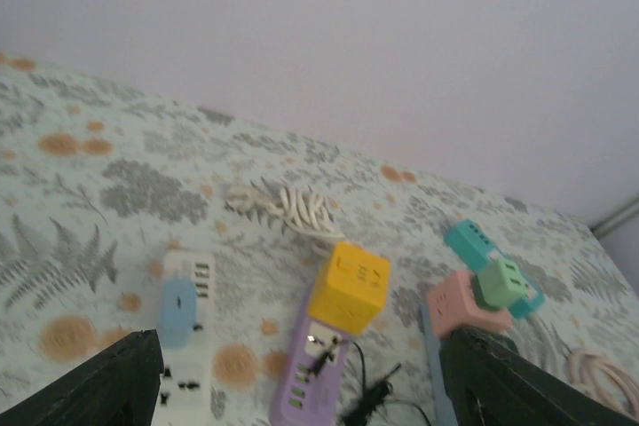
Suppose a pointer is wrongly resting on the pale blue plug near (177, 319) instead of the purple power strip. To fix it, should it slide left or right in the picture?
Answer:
right
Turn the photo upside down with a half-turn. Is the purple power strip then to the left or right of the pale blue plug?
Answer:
left
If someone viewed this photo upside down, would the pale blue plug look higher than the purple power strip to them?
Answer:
no
